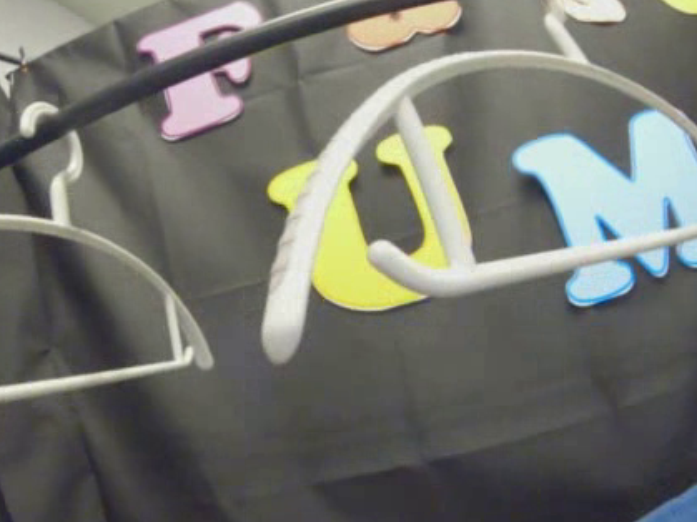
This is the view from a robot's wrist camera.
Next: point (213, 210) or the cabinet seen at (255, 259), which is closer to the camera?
no cabinet in this image

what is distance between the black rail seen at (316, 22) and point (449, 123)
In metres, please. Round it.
0.62

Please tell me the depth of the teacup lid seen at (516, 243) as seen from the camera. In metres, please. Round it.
teacup lid not visible

